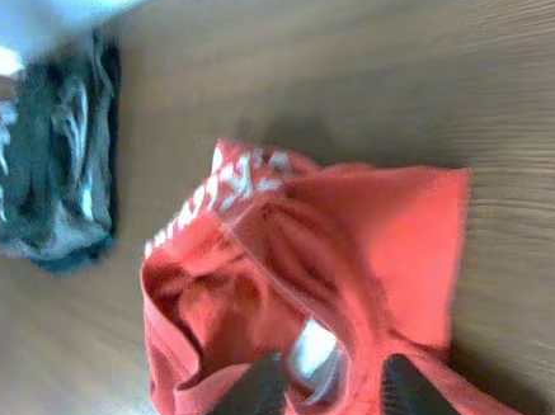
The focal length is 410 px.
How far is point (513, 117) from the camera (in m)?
0.22
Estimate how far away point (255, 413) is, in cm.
7.9
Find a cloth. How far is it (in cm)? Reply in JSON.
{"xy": [43, 178], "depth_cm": 47.0}
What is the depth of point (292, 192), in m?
0.26
